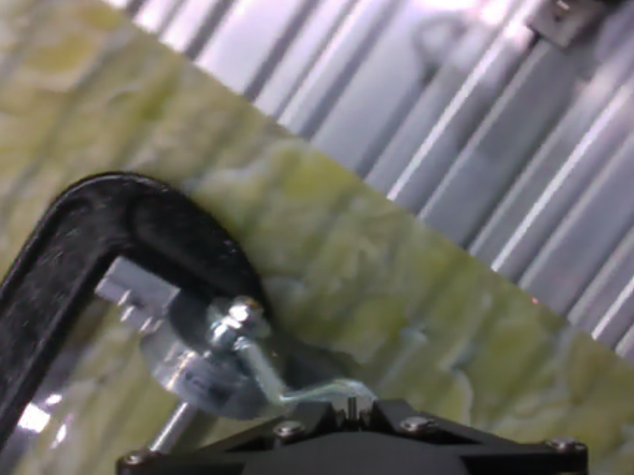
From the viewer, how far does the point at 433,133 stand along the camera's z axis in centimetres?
38.2

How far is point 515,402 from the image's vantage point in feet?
1.338

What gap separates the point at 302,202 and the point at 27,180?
152mm

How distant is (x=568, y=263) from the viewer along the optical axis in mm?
395

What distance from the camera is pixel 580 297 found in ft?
1.307

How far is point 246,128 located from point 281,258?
0.077 metres

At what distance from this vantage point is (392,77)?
377 millimetres

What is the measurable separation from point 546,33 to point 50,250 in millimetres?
302

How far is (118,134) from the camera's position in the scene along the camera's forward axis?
380mm

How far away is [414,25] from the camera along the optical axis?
14.64 inches

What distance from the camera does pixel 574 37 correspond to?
1.213 ft

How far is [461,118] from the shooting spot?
14.98 inches

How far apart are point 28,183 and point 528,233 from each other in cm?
28.9

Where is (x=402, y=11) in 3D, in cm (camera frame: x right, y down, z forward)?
(4.8, -12.8, 37.1)

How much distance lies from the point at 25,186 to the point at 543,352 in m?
0.318

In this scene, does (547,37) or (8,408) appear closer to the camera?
(547,37)

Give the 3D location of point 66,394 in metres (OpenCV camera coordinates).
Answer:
(-0.146, 0.092, 0.406)

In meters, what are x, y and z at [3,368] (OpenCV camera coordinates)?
(-0.175, 0.073, 0.391)

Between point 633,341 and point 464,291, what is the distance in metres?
0.113

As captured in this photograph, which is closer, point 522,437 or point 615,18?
point 615,18
